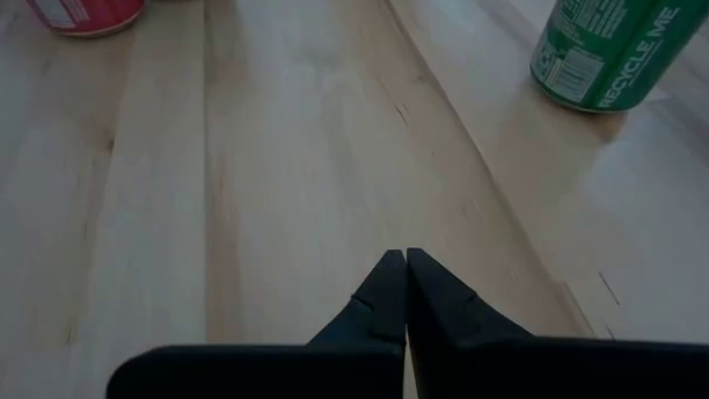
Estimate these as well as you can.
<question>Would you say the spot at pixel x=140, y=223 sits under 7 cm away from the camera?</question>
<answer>no</answer>
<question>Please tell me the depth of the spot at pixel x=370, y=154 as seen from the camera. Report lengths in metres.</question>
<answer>0.194 m</answer>
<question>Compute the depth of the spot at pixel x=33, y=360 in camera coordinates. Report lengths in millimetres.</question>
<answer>133 mm</answer>
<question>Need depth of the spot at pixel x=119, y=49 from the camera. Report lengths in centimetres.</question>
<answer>24.4 cm</answer>
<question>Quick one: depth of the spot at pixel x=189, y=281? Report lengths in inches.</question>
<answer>6.0 in</answer>
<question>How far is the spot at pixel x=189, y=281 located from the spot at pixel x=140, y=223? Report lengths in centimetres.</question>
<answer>4.0 cm</answer>
